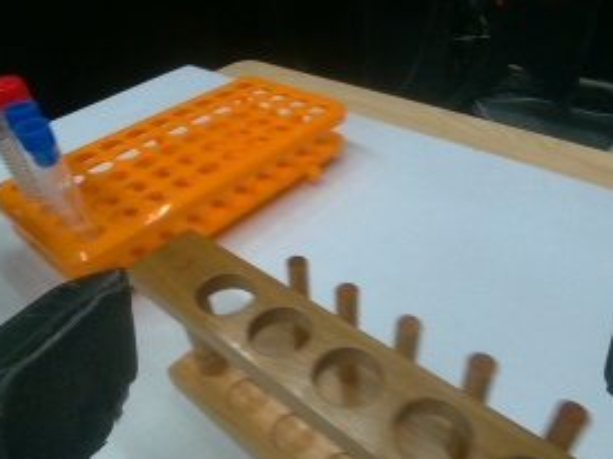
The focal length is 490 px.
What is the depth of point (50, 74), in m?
1.046
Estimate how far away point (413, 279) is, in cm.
30.5
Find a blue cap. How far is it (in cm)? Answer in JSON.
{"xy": [34, 132], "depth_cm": 22.7}
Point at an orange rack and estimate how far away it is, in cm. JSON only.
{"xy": [174, 177], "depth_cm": 32.2}
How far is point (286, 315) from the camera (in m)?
0.179
